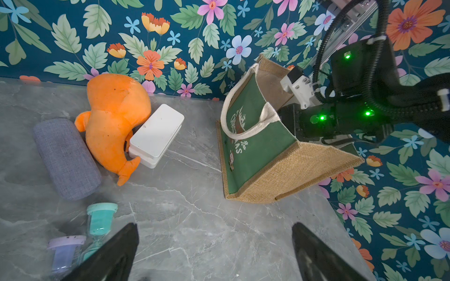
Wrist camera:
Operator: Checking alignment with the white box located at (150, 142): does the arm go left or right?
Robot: left
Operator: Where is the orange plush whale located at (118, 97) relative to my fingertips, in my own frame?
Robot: 0.198 m to the left, 0.020 m up and 0.255 m forward
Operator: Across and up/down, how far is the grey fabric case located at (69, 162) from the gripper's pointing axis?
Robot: 0.251 m to the left and 0.063 m down
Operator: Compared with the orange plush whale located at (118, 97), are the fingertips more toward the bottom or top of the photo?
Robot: bottom
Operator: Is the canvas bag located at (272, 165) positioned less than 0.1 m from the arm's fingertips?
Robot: no
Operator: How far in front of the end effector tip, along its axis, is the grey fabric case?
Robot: 0.161 m
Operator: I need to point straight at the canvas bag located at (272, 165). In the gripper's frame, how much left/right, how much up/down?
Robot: 0.101 m to the right and 0.080 m down
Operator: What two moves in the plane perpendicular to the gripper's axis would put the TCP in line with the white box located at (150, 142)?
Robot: 0.141 m to the left and 0.065 m down
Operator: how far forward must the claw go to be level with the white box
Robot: 0.235 m
